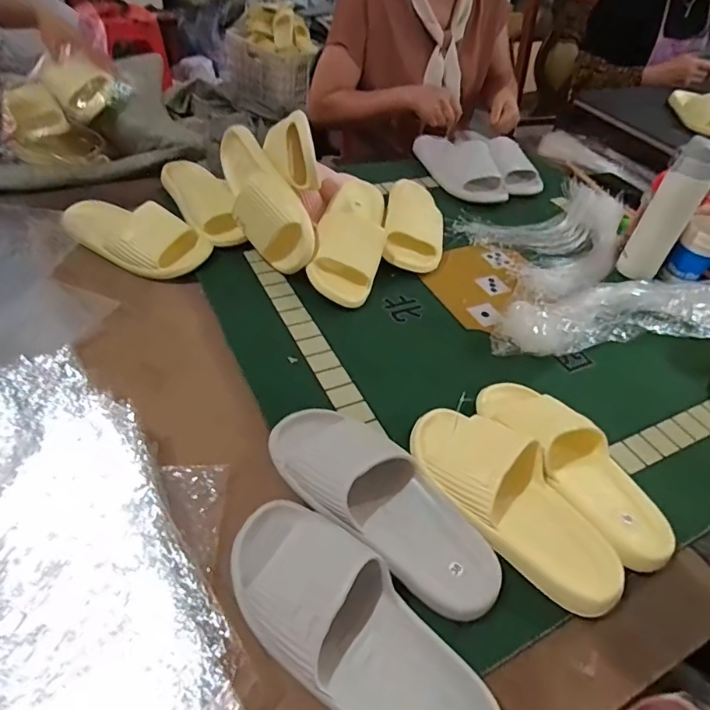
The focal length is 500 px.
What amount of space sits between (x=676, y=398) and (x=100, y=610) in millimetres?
698

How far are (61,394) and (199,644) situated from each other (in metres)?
0.27

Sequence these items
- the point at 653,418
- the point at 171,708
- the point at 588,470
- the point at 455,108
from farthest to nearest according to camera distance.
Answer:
the point at 455,108 > the point at 653,418 > the point at 588,470 > the point at 171,708

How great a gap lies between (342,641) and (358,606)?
0.101ft

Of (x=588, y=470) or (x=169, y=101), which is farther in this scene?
(x=169, y=101)

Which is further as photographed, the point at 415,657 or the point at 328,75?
the point at 328,75

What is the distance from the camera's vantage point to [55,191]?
84.5 centimetres

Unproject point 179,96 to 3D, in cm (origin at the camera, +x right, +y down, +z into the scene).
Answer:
(-81.9, -120.4, 234.3)

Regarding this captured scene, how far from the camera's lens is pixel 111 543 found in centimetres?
42.6

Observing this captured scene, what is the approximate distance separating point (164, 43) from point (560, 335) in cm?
246.8

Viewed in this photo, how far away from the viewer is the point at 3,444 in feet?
1.52

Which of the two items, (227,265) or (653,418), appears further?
(227,265)

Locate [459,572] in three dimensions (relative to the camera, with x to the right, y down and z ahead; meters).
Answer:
(0.094, 0.196, 0.452)

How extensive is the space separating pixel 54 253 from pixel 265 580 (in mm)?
542

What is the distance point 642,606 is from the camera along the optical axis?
1.537 feet

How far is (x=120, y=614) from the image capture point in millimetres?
392

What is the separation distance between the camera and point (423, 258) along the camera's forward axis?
31.38 inches

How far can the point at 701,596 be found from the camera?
0.48 meters

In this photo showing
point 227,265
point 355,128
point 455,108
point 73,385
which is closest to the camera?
point 73,385

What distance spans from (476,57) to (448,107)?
0.763 feet

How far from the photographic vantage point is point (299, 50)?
2.40 meters

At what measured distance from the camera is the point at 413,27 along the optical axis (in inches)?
42.22

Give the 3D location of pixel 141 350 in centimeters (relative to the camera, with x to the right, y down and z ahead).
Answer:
(-27.1, -0.5, 63.6)
